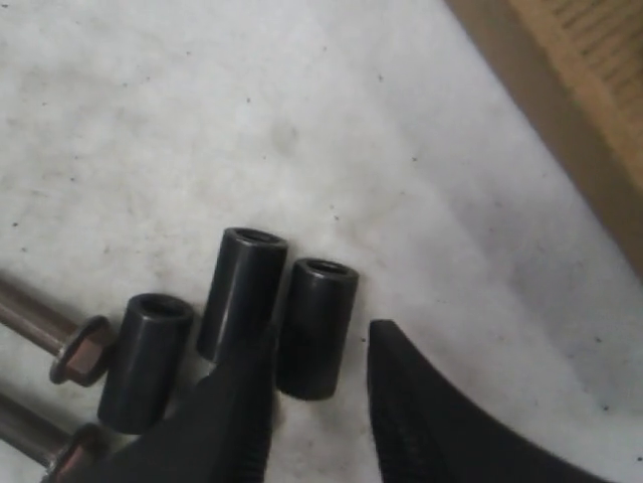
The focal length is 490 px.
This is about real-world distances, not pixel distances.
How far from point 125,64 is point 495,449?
127 mm

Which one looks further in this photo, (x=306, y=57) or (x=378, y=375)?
(x=306, y=57)

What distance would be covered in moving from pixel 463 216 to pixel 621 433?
80 mm

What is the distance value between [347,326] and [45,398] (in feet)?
0.312

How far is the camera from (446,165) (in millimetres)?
136

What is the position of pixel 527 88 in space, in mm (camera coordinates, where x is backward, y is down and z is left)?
(-113, -30, -47)

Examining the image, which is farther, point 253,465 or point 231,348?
point 231,348

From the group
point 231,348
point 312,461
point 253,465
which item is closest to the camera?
point 253,465

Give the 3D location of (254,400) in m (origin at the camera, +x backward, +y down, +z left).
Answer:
(-0.088, 0.033, 0.012)

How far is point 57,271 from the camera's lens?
0.144m

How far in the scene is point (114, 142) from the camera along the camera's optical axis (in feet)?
0.455

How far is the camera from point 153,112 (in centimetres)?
13.7

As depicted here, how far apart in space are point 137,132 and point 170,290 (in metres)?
0.046

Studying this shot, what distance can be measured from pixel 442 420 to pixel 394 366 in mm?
18

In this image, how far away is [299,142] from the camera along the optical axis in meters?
0.137

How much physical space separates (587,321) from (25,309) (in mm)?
157

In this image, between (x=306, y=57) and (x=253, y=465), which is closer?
(x=253, y=465)

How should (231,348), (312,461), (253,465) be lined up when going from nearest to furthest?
(253,465) < (231,348) < (312,461)

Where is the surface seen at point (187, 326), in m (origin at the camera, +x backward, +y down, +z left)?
(-0.136, 0.030, 0.037)

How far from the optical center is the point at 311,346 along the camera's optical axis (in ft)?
0.426

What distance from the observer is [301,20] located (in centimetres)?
13.3

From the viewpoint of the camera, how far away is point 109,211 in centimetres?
14.1

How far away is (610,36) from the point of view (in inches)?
5.07
